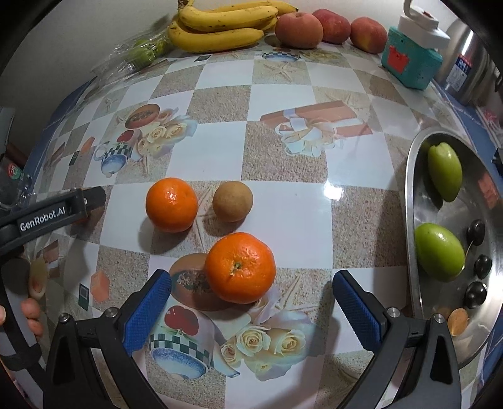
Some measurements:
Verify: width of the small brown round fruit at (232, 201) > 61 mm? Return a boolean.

false

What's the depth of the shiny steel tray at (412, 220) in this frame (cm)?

about 8.8 cm

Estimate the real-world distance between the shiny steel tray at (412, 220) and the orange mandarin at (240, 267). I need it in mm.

about 108 mm

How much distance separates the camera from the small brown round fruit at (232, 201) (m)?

about 0.116 m

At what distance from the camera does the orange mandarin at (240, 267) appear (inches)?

about 3.7 in

